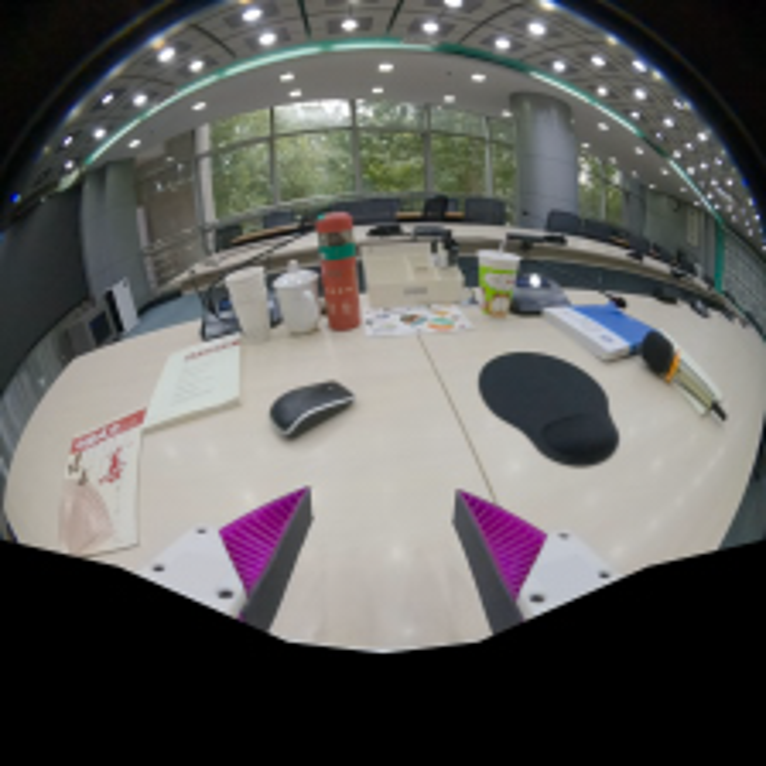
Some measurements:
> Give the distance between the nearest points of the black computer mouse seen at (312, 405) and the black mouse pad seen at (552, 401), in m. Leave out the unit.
0.167
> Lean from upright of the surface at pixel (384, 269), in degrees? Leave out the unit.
55
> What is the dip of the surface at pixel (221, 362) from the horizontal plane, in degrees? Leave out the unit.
1
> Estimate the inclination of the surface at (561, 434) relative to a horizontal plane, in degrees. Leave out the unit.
8
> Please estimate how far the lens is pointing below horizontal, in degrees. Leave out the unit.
35
